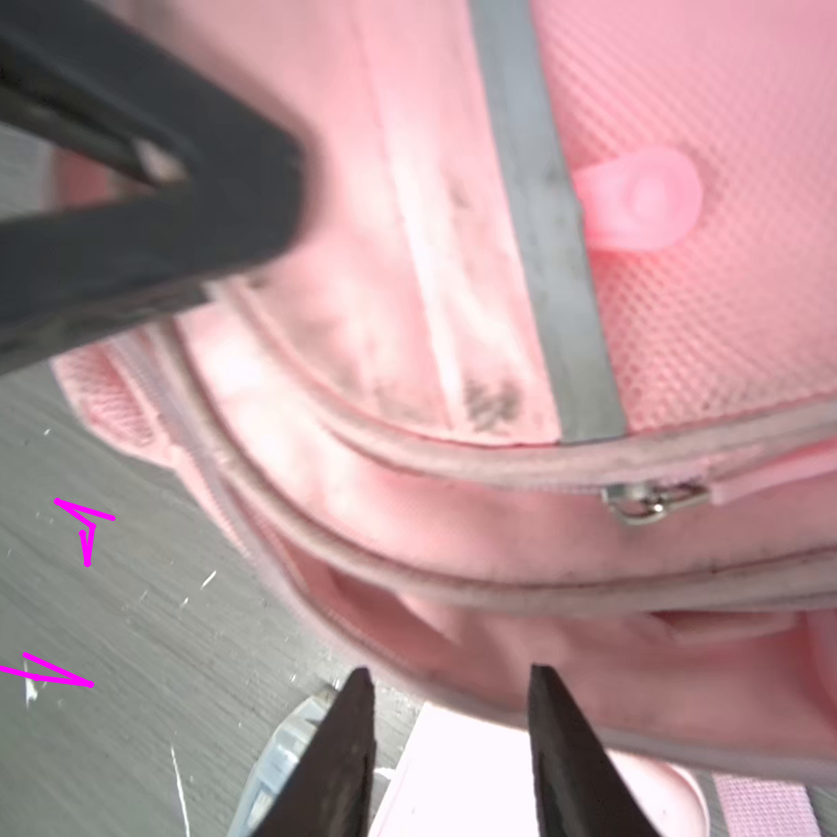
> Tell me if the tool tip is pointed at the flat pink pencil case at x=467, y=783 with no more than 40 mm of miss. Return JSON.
{"estimate": false}
